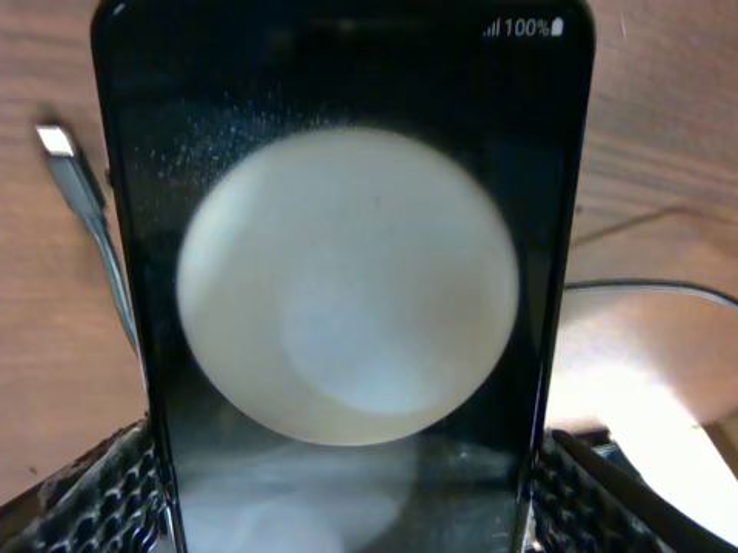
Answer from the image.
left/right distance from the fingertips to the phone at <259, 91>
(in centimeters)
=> 1.3 centimeters left
